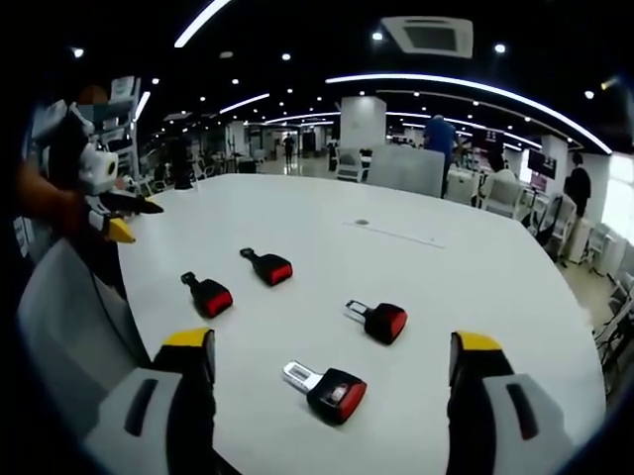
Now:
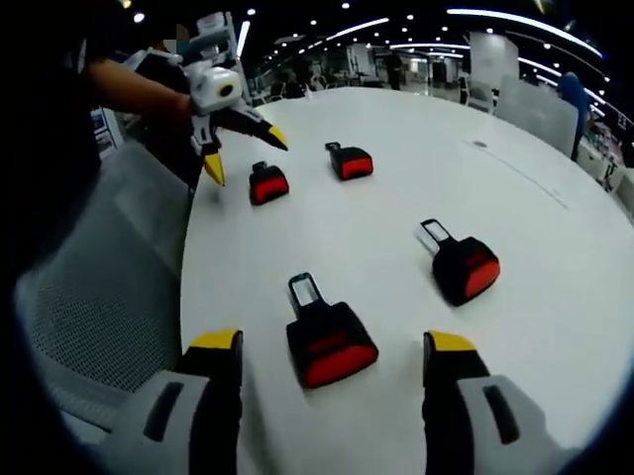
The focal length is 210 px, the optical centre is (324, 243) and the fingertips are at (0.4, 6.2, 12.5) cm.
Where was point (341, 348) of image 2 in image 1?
[348, 390]
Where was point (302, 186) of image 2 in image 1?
[240, 296]
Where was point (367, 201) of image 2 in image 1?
[297, 298]
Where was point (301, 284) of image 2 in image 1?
[292, 368]
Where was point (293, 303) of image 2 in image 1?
[294, 383]
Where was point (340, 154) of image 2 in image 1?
[260, 262]
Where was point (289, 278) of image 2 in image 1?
[282, 368]
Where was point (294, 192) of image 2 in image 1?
[236, 302]
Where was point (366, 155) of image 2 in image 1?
[285, 262]
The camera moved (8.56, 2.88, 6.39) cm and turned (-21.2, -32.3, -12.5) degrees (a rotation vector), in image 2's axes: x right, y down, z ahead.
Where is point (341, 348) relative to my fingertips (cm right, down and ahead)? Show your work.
Match in image 1: (348, 390)
Lens distortion: noticeable, but triangulation still works here
Corrected for the turn = (348, 390) rotated by (21.2, 32.3, 12.5) degrees = (445, 325)
Disparity in x = 445 - 341 = 104 px
Pixels from centre = 445 - 324 = 121 px
Depth = (focal length * move right - pixels from centre * move ahead) / disparity = (210 * 8.56 - 121 * 6.39) / 104 = (1797.6 - 773.19) / 104 = 1024.41 / 104 = 9.9 cm
Right of the camera ~ 0.9 cm
Down from the camera ~ 5.5 cm
Offset = (right, down, depth) - fingertips = (0.9, 5.5, 9.9) - (0.4, 6.2, 12.5) = (0.5, -0.7, -2.6) cm
Is that point where the fingertips would close? maybe
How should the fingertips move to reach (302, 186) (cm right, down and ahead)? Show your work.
Match in image 1: (240, 296)
Lens distortion: too large to triangulate
Depth ~ 28.9 cm
Right of the camera ~ -3.1 cm
Down from the camera ~ -8.1 cm
Offset = (right, down, depth) - fingertips = (-3.1, -8.1, 28.9) - (0.4, 6.2, 12.5) = (-3.5, -14.3, 16.4) cm
Is that point where the fingertips would close? no
